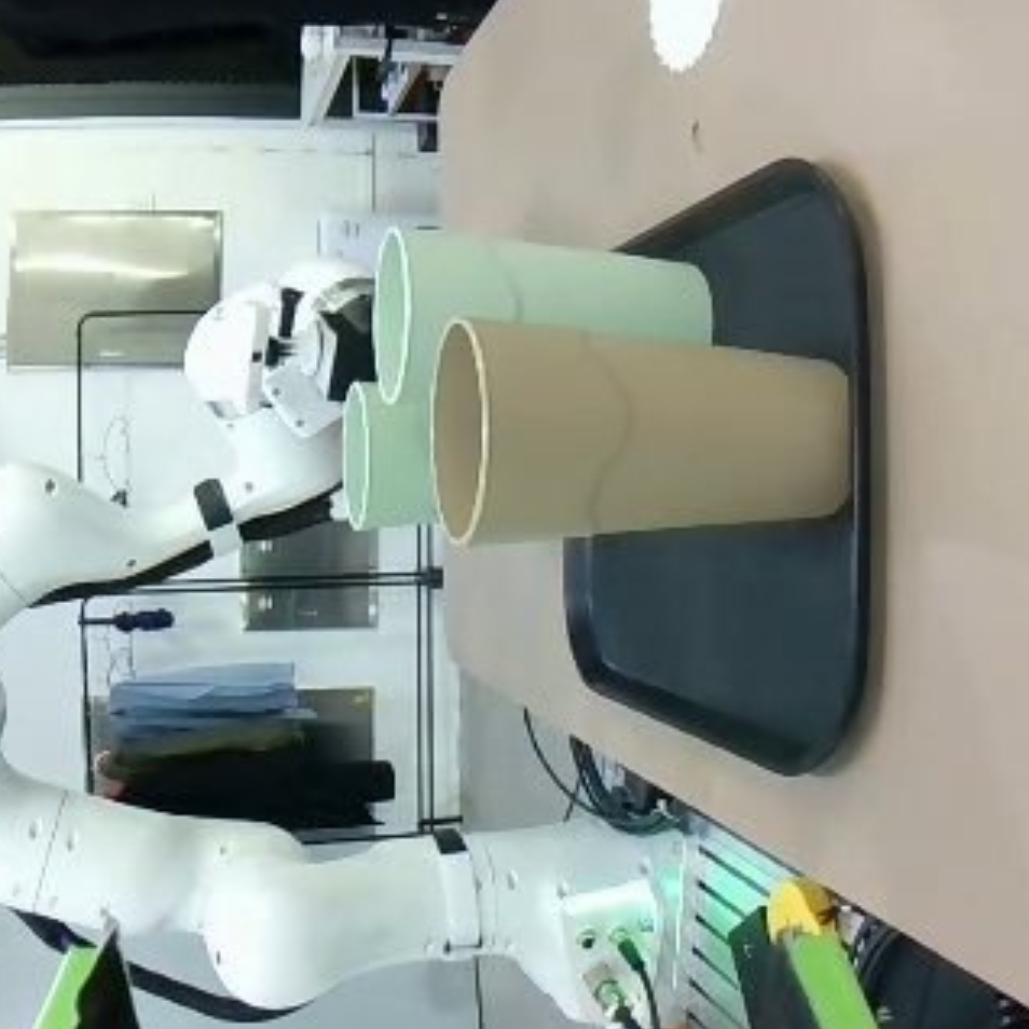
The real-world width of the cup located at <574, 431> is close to 7.1cm.
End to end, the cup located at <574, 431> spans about 16.8cm.
